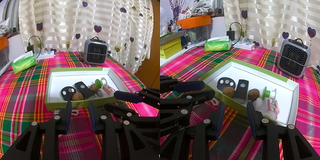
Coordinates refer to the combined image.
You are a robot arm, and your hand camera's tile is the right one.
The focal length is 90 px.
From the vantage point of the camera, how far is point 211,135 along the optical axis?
0.203 feet

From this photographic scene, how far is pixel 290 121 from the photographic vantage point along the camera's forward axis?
0.150 metres

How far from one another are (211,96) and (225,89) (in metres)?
0.067

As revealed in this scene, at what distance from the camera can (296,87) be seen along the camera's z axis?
0.220 meters

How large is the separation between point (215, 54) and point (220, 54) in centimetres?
2.6

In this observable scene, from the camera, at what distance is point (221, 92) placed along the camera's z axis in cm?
20.6

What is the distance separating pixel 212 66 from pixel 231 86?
14.3 cm

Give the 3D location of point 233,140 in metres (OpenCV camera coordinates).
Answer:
(-0.011, 0.111, 0.135)

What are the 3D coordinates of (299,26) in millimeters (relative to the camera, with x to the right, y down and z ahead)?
(346, -304, 348)

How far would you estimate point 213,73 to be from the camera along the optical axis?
0.812ft

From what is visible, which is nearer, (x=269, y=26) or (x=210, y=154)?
(x=210, y=154)

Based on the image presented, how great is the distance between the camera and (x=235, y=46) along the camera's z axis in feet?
1.578

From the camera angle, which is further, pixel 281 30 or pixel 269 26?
pixel 269 26

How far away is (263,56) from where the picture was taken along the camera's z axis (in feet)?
1.353

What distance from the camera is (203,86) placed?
0.494 ft

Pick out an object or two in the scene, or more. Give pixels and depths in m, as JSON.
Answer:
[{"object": "orange tray", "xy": [194, 21], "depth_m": 0.423}, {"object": "white ball", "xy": [258, 101], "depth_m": 0.176}]

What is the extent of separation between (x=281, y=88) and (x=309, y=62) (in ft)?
1.364

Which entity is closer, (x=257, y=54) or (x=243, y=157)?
(x=243, y=157)
